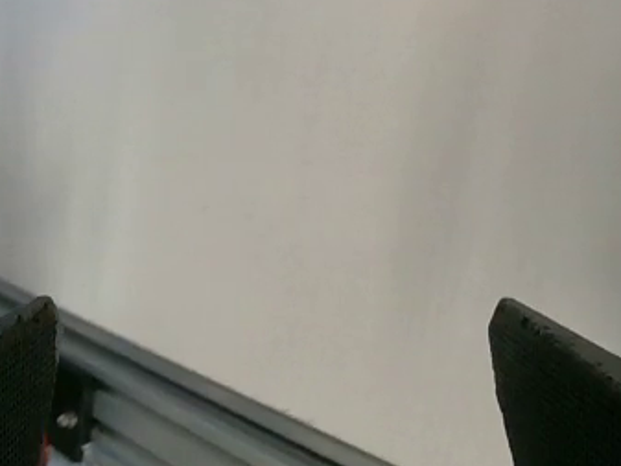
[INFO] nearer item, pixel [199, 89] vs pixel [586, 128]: pixel [586, 128]
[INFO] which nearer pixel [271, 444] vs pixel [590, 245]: pixel [590, 245]
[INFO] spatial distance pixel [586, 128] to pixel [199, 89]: 26 centimetres
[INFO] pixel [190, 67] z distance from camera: 48 centimetres
